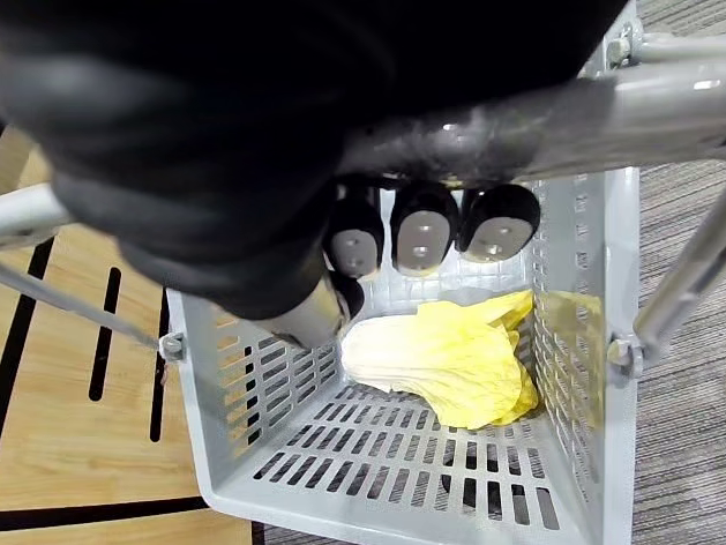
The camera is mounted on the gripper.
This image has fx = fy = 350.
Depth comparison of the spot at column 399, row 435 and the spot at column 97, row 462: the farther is the spot at column 97, row 462.
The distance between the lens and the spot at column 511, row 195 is 8.1 centimetres.
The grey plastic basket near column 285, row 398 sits 32.2 centimetres from the camera.
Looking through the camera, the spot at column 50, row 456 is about 36.0 centimetres away.
